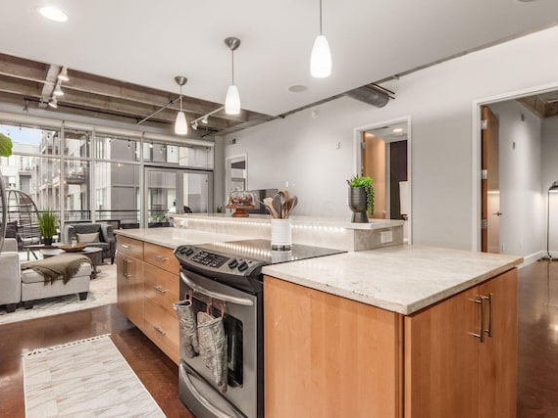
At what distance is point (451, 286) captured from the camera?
1052 mm

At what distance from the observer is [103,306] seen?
3.51m

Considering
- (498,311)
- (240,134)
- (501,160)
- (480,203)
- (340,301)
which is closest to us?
(340,301)

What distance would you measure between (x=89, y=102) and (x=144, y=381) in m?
5.38

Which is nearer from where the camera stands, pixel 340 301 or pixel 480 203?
pixel 340 301

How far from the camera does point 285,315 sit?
1260 millimetres

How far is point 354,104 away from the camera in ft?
16.3

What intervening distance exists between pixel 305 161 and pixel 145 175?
3.95m

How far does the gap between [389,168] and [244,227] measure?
4814 millimetres

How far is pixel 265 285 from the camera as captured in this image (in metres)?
1.36

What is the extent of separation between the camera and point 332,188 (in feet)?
17.4

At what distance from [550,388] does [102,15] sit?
13.2 ft

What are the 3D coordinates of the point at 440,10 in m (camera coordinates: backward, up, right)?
(-2.29, 1.46, 1.18)

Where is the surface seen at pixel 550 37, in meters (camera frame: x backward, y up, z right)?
(-3.25, 1.77, 2.80)

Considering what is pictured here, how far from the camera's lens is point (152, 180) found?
24.4 ft

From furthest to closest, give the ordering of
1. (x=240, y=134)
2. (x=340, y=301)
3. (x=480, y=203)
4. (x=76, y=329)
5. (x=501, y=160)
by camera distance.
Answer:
1. (x=240, y=134)
2. (x=501, y=160)
3. (x=480, y=203)
4. (x=76, y=329)
5. (x=340, y=301)

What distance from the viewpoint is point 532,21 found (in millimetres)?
2463

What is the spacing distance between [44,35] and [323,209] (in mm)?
4255

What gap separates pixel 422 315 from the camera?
921 mm

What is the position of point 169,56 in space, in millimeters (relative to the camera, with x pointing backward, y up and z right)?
(-2964, 1478, -1063)

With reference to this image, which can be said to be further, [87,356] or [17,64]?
[17,64]

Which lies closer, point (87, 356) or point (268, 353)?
point (268, 353)

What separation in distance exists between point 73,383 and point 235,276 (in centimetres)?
159
